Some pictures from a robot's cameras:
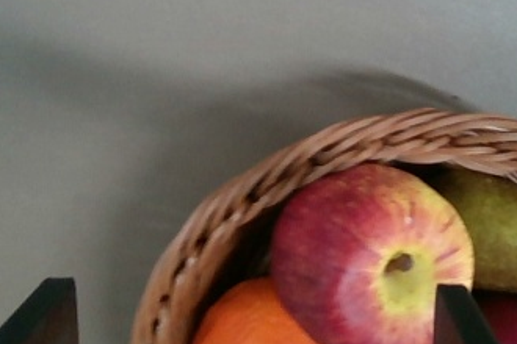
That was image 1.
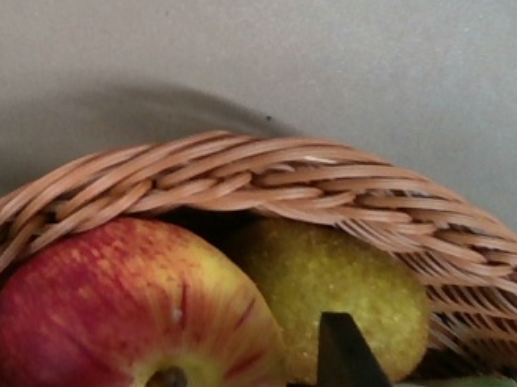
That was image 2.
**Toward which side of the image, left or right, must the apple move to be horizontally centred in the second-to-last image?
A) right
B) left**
B)

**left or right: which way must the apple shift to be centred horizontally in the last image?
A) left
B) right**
B)

